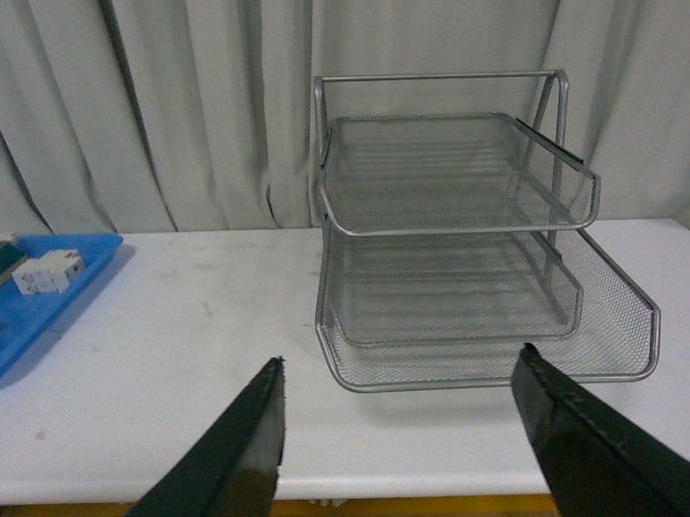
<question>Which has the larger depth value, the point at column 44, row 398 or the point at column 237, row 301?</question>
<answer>The point at column 237, row 301</answer>
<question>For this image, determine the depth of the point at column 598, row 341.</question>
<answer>351 millimetres</answer>
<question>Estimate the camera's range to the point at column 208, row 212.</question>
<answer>721 millimetres</answer>
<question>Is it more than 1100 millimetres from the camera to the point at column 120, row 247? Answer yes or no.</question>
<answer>No</answer>
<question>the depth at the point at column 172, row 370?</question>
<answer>467 millimetres</answer>
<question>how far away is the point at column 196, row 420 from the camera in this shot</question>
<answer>411 millimetres</answer>
